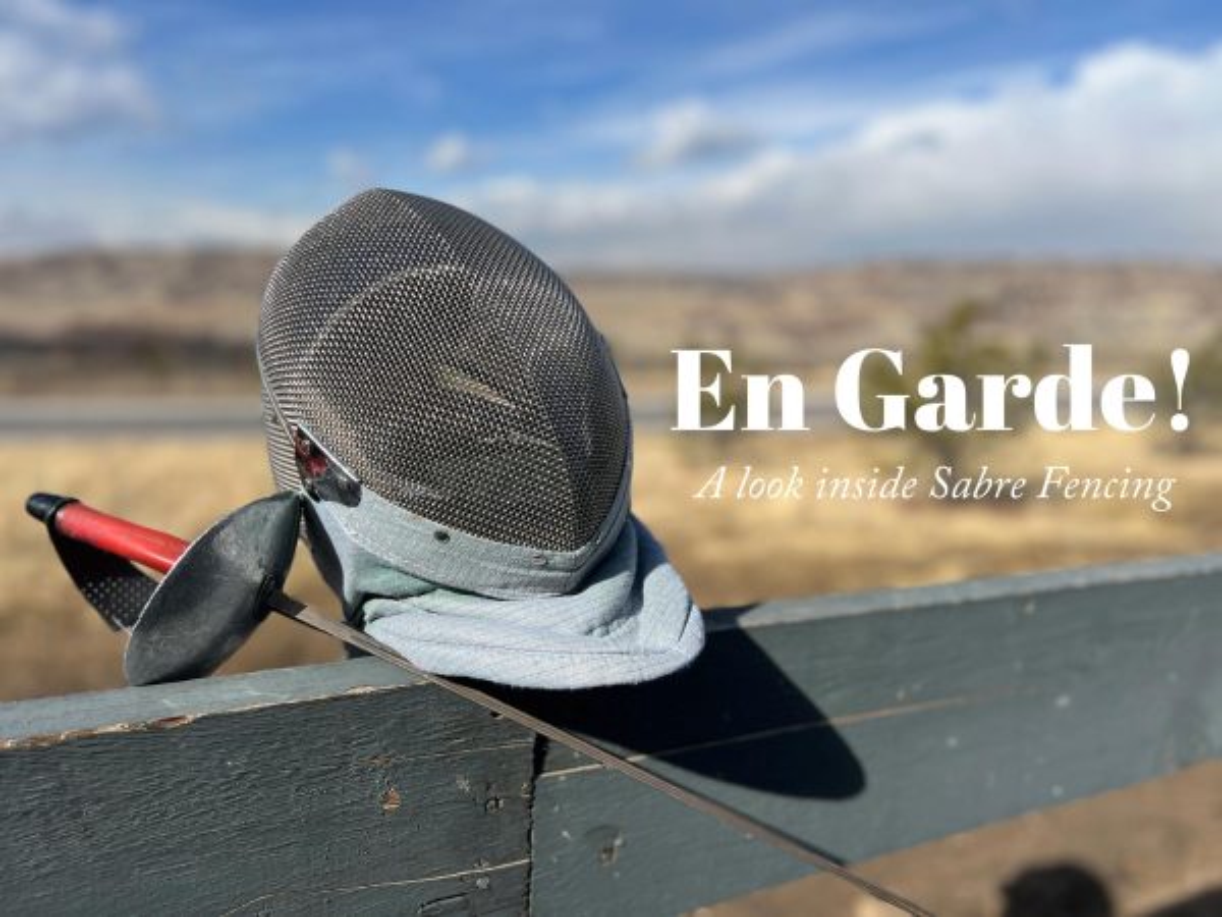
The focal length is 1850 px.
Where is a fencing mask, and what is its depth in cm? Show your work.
Location: (465, 451)
Edges: (326, 219), (603, 683)
Size in pixels = √((603 − 326)² + (683 − 219)²) = 540 px
True size ≈ 34.1 cm
Depth = focal length × true size / size in pixels = 1850 × 34.1 / 540 = 116.8 cm
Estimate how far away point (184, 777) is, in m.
1.05
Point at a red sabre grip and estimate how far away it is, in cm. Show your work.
Location: (106, 532)
Edges: (27, 502), (178, 557)
Size in pixels = √((178 − 27)² + (557 − 502)²) = 161 px
True size ≈ 10.5 cm
Depth = focal length × true size / size in pixels = 1850 × 10.5 / 161 = 120.7 cm
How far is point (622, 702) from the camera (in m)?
1.24
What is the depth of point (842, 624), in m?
1.33
